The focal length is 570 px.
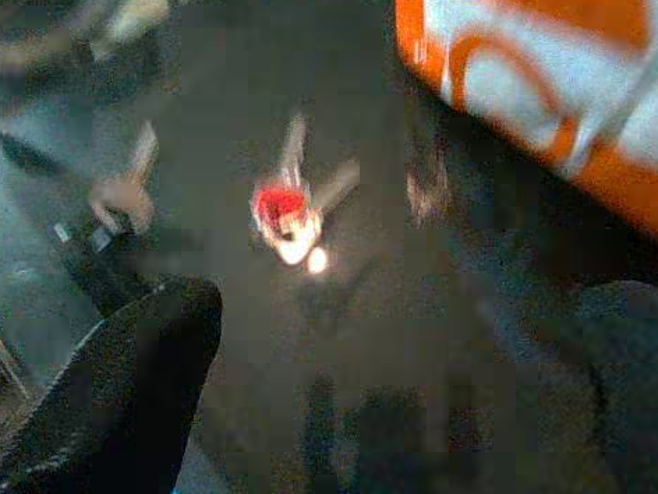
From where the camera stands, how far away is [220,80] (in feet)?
0.770

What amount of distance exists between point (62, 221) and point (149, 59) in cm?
7.8

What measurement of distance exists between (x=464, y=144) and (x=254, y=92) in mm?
87

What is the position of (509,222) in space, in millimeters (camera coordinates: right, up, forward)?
(67, 9, 207)

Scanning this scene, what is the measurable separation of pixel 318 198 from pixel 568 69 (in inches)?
3.84

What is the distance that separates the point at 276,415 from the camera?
0.638 ft

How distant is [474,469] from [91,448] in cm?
15.1

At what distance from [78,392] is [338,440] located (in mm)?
137

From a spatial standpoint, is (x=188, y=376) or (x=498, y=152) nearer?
(x=188, y=376)

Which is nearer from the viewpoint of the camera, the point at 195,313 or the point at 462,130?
the point at 195,313

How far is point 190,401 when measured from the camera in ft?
0.290

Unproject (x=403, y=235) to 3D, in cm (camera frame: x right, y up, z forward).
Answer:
(2.8, 0.4, 20.9)

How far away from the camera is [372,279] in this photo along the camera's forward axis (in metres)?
0.205

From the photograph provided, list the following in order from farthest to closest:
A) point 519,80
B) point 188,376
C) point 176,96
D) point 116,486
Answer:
point 176,96
point 519,80
point 188,376
point 116,486

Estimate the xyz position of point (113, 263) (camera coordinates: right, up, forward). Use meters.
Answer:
(-0.081, -0.006, 0.218)

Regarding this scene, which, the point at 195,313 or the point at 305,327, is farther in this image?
the point at 305,327

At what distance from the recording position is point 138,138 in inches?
9.11

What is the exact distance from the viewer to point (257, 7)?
24.5 centimetres

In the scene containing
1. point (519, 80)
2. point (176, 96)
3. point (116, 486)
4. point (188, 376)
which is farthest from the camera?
point (176, 96)

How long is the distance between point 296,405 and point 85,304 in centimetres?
8.7

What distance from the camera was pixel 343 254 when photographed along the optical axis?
210mm

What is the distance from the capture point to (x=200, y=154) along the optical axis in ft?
0.740

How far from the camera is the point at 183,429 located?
0.086m
